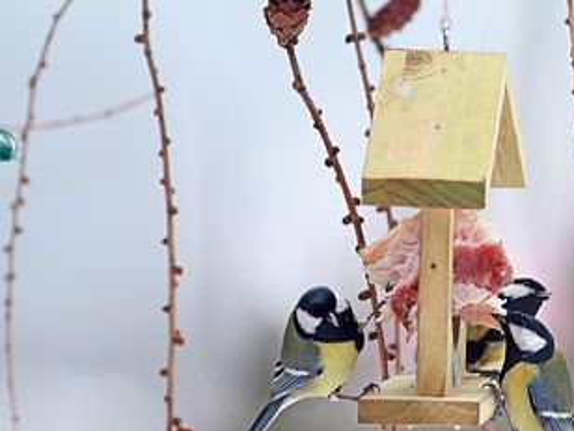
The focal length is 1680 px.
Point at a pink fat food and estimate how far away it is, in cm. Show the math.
Position in the image: (466, 267)
Endpoints: (366, 267), (511, 267)
Size in pixels = 511 − 366 = 145 px
True size ≈ 7.8 cm
Depth = focal length × true size / size in pixels = 1680 × 7.8 / 145 = 90.4 cm
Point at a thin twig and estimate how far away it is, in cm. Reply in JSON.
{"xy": [397, 336], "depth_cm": 101.8}
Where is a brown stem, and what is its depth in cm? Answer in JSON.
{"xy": [369, 295], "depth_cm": 97.4}
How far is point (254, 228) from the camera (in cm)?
130.3
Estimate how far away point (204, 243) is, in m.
1.307
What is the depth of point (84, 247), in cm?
128.5
